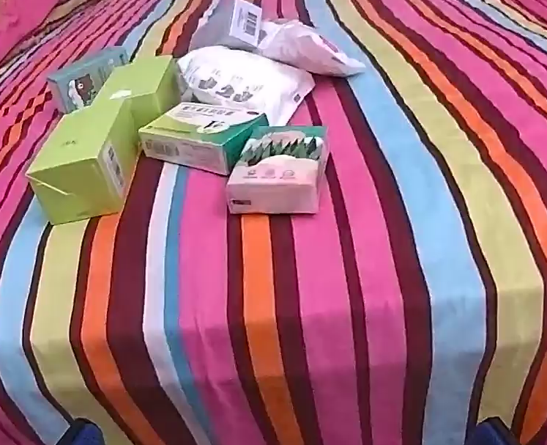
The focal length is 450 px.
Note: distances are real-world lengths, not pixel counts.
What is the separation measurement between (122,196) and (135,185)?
0.058ft

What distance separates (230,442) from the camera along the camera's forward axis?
0.850 feet

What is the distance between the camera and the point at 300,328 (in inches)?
8.81

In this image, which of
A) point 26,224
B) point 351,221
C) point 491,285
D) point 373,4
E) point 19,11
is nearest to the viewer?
point 491,285

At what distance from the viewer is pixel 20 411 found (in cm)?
25.1

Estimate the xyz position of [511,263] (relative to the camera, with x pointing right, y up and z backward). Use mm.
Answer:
(131, -19, -224)

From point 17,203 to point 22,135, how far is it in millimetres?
145

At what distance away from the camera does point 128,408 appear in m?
0.247

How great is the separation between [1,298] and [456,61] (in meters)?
0.451

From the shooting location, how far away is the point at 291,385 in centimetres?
23.2

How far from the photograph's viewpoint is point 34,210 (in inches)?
12.59

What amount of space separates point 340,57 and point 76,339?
11.50 inches

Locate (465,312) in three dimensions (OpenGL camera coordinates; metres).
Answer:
(0.101, -0.045, -0.217)

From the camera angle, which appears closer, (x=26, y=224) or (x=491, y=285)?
(x=491, y=285)

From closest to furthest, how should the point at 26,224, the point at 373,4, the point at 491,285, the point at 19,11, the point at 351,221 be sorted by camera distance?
the point at 491,285 < the point at 351,221 < the point at 26,224 < the point at 373,4 < the point at 19,11

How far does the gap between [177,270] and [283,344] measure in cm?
7.4

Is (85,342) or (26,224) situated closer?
(85,342)

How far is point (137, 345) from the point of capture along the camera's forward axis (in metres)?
0.231

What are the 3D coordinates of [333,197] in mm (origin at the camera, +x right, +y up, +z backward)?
(36, 15, -270)

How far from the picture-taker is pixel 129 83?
0.352 meters

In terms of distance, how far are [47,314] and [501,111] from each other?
369 millimetres

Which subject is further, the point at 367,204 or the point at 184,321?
the point at 367,204

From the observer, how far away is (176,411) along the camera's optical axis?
0.806 feet
